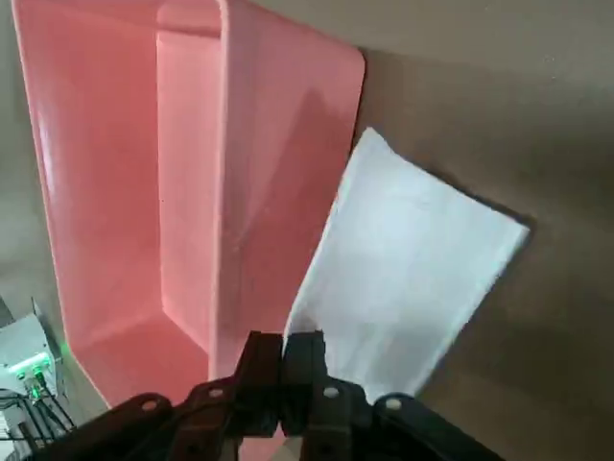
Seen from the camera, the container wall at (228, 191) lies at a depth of 14.5 centimetres.
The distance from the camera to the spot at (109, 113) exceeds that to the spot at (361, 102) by 9.9 centimetres.
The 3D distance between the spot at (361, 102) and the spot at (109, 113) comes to 22.2 centimetres.
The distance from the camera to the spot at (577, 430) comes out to 17.3 centimetres.
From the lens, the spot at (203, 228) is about 33.8 centimetres away.
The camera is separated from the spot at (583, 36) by 14.1 centimetres.
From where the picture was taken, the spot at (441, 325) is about 20.3 centimetres away.
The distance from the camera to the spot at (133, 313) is 40.6 centimetres.
